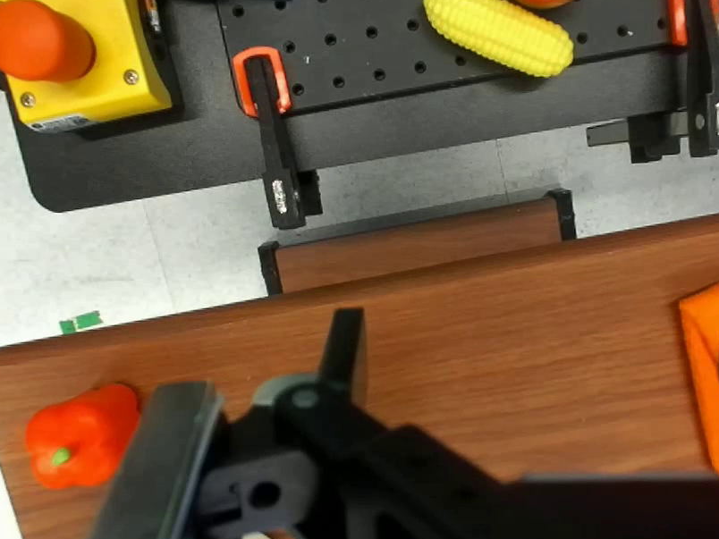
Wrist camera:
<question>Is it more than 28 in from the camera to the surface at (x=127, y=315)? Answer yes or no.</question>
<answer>Yes</answer>
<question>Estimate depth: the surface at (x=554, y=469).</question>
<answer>Approximately 42 cm</answer>
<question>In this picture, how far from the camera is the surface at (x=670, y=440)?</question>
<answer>Approximately 41 cm</answer>
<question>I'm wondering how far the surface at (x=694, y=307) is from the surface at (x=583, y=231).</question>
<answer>Approximately 84 cm</answer>
